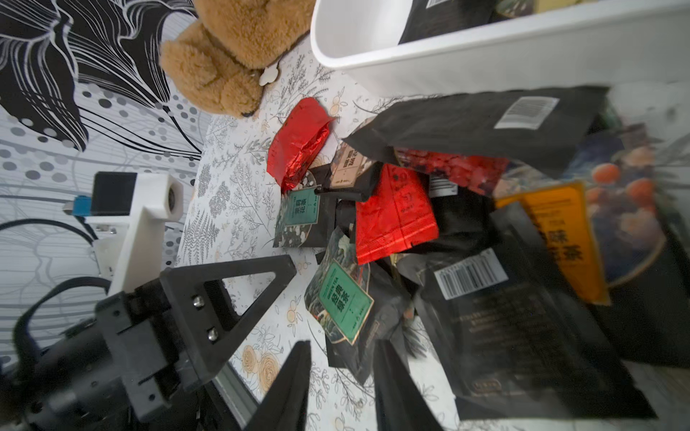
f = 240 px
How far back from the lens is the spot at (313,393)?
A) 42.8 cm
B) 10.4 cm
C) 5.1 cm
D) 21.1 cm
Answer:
D) 21.1 cm
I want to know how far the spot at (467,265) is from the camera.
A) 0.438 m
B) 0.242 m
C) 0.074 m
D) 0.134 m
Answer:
D) 0.134 m
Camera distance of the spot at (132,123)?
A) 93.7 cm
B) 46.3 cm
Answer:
B) 46.3 cm
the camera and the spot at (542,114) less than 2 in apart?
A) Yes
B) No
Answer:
B) No
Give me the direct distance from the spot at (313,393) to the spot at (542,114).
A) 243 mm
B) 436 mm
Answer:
A) 243 mm
